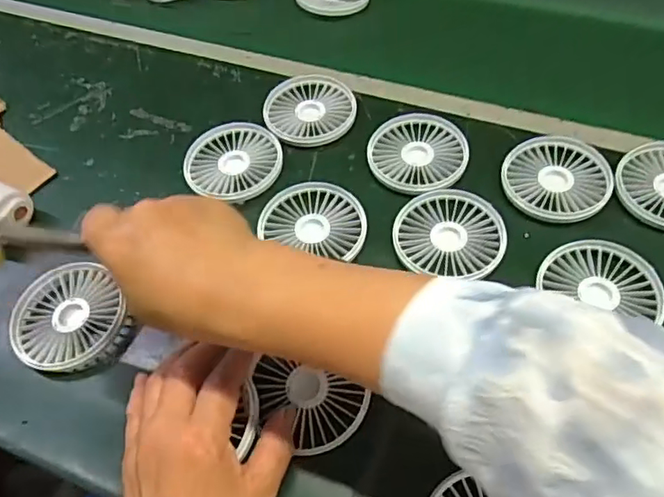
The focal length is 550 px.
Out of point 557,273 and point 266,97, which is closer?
point 557,273

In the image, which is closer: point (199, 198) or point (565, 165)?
point (199, 198)

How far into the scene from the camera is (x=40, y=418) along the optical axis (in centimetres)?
40.3

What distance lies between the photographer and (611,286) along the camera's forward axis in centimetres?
39.9

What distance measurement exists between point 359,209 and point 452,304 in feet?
0.76

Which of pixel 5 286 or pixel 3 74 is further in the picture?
pixel 3 74

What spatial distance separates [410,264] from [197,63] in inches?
13.21

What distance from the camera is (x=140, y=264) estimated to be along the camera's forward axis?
11.66 inches

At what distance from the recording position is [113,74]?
1.951 ft

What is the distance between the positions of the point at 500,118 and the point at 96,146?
1.274 feet

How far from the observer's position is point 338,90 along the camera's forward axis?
536mm

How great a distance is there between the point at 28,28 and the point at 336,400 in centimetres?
57.1

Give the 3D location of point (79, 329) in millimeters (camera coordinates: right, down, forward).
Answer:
(-195, 63, 432)

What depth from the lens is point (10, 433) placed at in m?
0.40

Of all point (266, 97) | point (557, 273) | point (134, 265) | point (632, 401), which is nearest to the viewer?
point (632, 401)

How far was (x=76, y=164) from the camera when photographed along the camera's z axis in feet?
1.74

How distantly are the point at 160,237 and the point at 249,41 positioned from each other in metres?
0.43

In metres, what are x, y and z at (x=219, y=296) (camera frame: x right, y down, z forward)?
(-0.056, 0.024, 0.278)

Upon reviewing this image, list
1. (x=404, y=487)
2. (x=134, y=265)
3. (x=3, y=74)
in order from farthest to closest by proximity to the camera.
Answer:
(x=3, y=74) > (x=404, y=487) > (x=134, y=265)

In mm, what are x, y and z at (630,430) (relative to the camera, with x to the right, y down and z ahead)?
(105, 64, 189)

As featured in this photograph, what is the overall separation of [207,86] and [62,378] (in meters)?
0.31

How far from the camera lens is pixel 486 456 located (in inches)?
8.67

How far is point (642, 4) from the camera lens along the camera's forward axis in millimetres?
616
